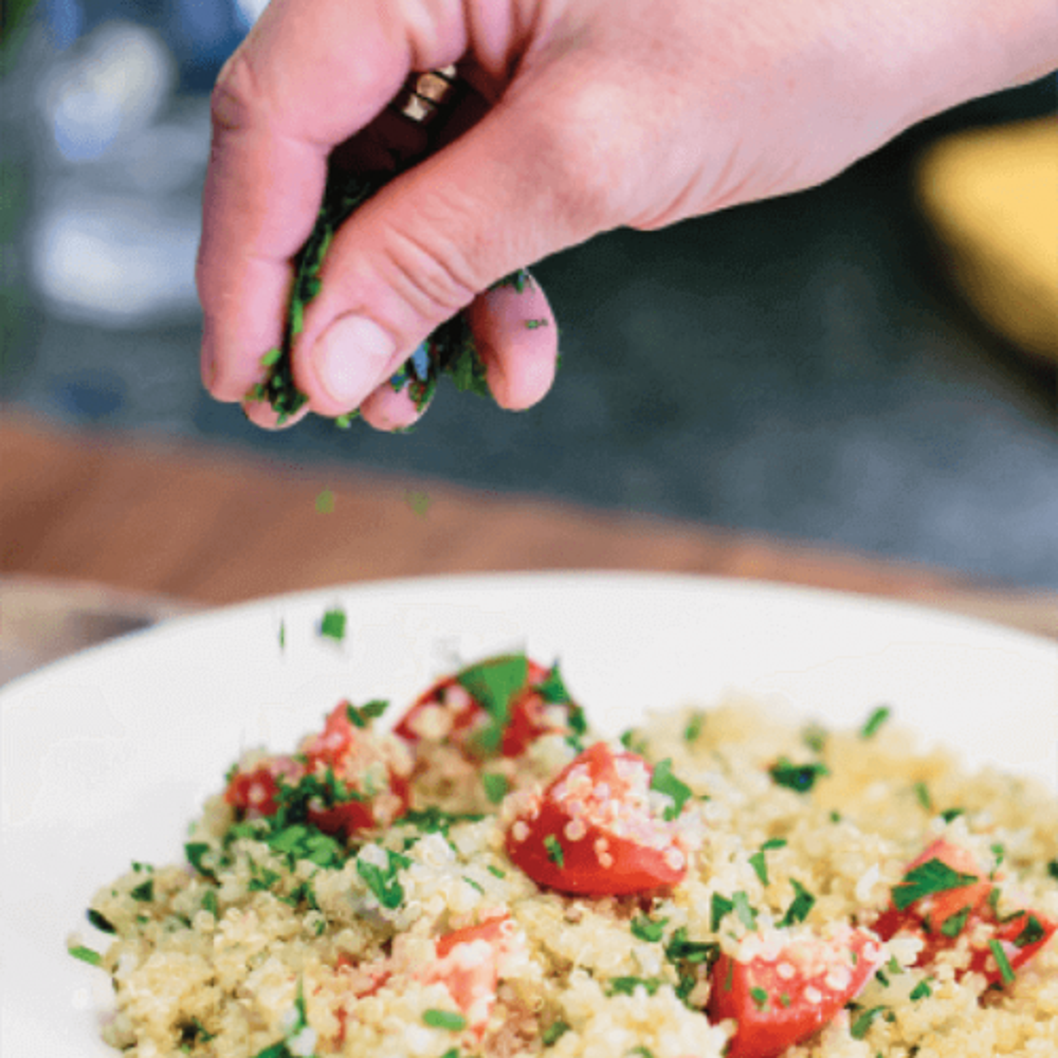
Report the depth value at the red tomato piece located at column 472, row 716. Approximately 31.7 cm.
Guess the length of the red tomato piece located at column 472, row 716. Approximately 2.9 cm.
